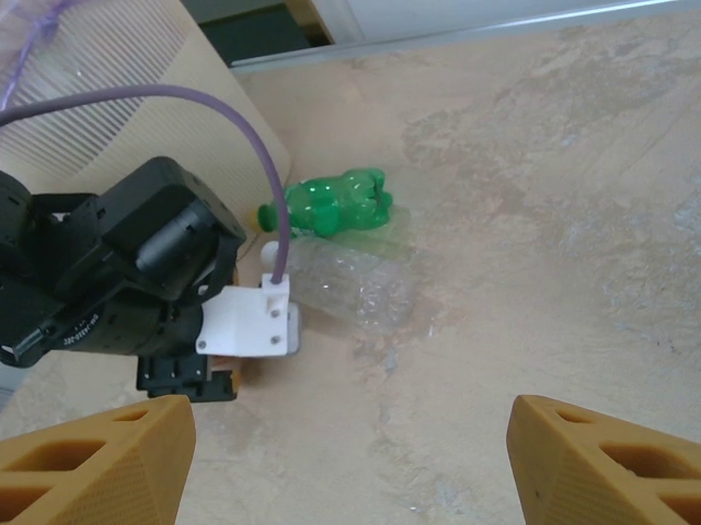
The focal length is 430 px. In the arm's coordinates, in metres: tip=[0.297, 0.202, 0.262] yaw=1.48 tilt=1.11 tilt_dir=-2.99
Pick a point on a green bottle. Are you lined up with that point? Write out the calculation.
Green bottle: at (329, 205)
Where the gripper would land if it went straight down: (521, 503)
Gap right in the image ≈ -0.122 m
Gap up in the image ≈ 0.259 m
Image right, in the arm's axes = (cos(yaw), sin(yaw)) = (cos(1.48), sin(1.48)) = (0.091, 0.996)
Image up, in the arm's axes = (-sin(yaw), cos(yaw)) = (-0.996, 0.091)
Move = gap right · image right + gap up · image up = -0.122 · (0.091, 0.996) + 0.259 · (-0.996, 0.091) = (-0.269, -0.098) m
New position = tip + move = (0.297, 0.202) + (-0.269, -0.098) = (0.028, 0.104) m
Distance to move = √((-0.269)² + (-0.098)²) = 0.286 m
Lined up (within 0.02 m)? 0.286 ≥ 0.02, so no
